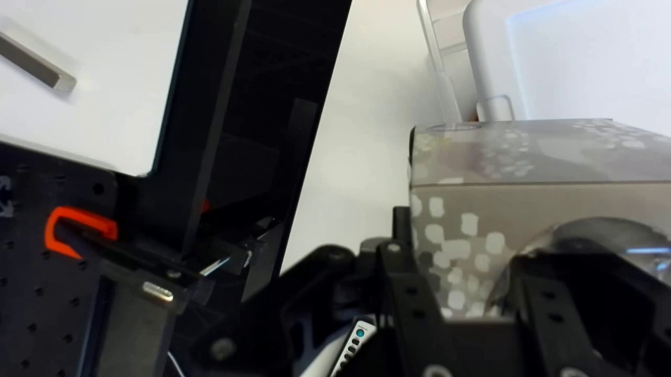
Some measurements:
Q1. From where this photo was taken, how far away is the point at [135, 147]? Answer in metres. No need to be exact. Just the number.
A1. 0.26

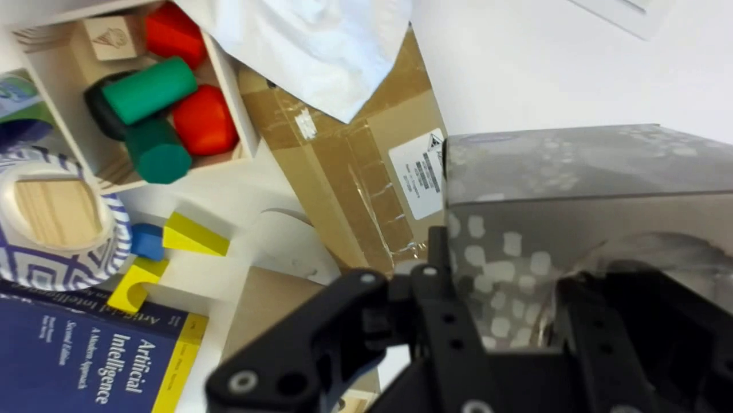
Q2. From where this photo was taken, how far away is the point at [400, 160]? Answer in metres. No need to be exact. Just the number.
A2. 0.37

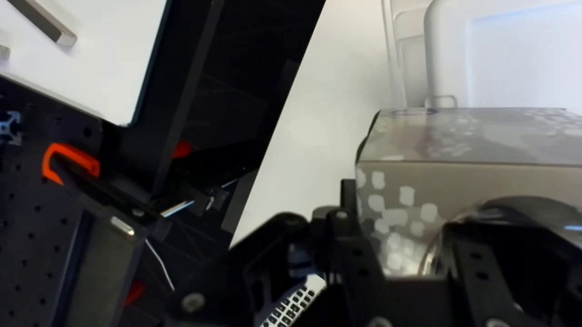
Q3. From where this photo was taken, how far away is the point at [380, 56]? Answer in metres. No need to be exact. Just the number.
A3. 0.37

